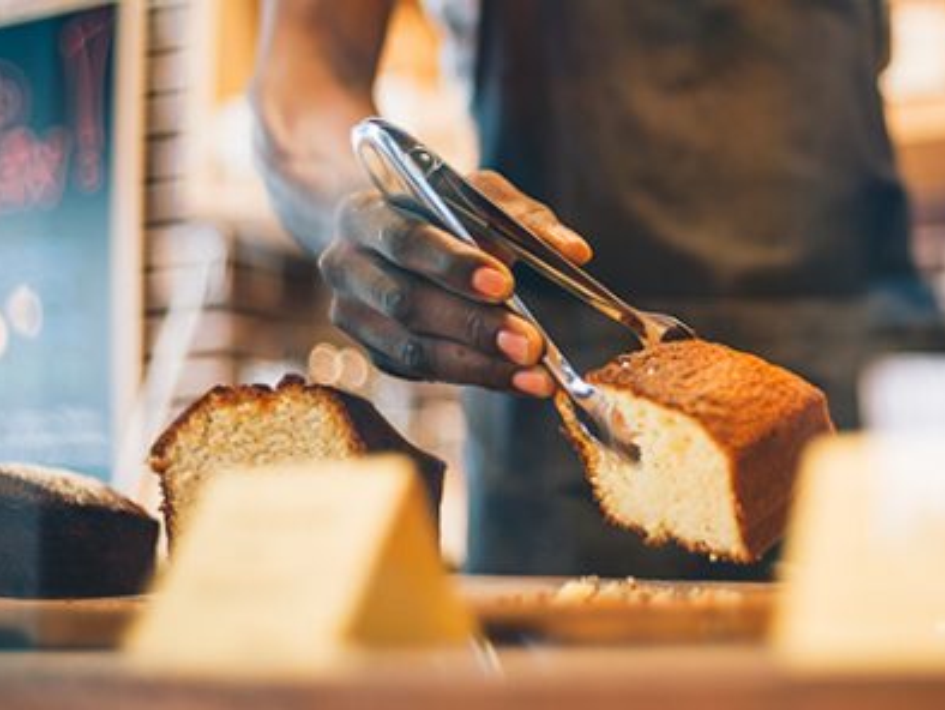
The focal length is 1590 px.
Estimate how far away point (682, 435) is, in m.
0.989
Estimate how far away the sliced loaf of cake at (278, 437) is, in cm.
111.9
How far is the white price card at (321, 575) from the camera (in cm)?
67.8
